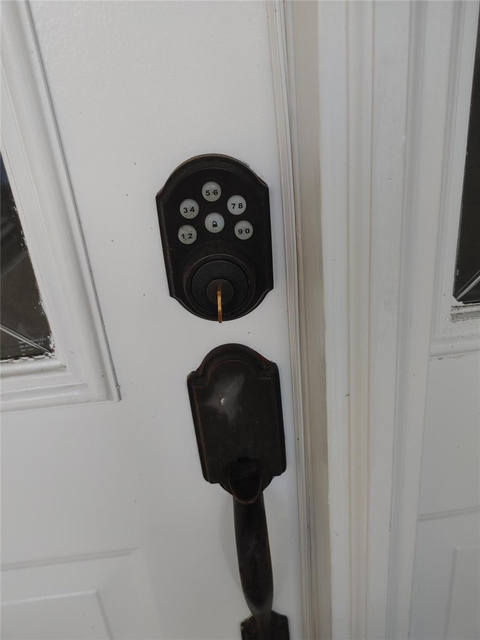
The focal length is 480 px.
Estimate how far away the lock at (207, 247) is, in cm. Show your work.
Opposite edges: (214, 153), (214, 321)
Actual span ≈ 11.7 cm
Apparent span = 321 - 153 = 168 px
Depth = focal length · actual span / apparent span = 480 · 11.7 / 168 = 33.4 cm
